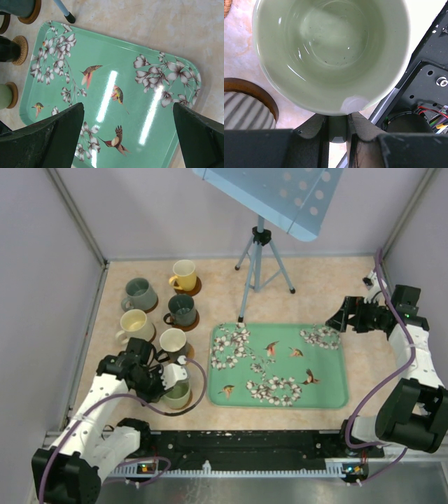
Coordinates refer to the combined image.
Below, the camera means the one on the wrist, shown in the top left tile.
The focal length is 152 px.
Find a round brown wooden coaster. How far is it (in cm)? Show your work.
Location: (13, 95)
Edges: (11, 82), (12, 108)
Size in pixels = sqrt((12 - 11)**2 + (108 - 82)**2) = 26 px
Actual size ~ 8.6 cm
Distance = focal length * actual size / size in pixels = 152 * 8.6 / 26 = 50.3 cm
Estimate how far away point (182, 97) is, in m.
0.268
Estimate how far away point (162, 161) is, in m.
0.280
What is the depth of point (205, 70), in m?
0.257
